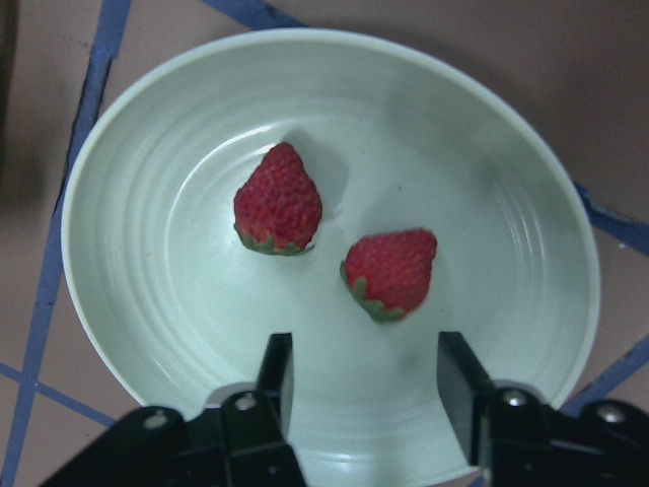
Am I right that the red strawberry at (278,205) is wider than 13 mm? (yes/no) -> Yes
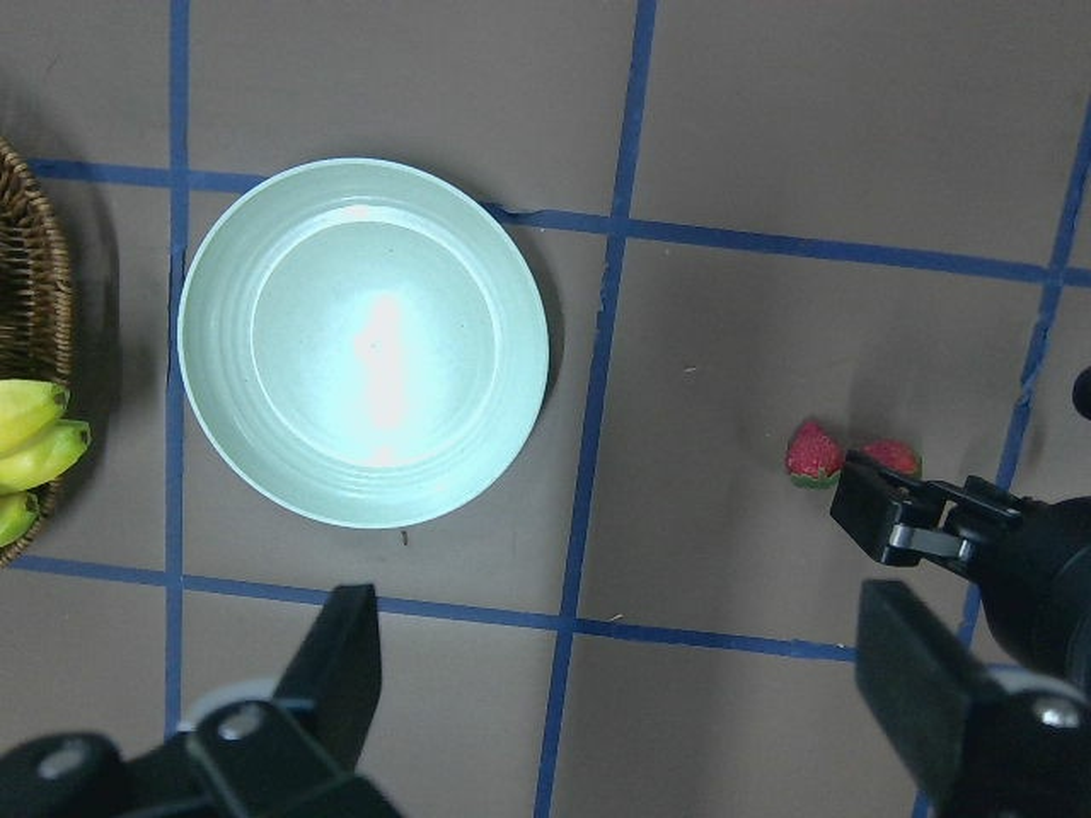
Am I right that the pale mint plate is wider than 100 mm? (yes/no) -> Yes
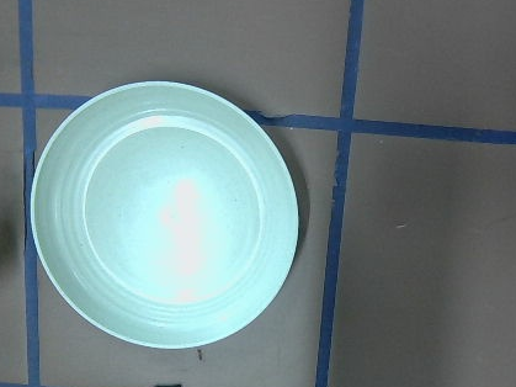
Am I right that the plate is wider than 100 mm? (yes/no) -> Yes
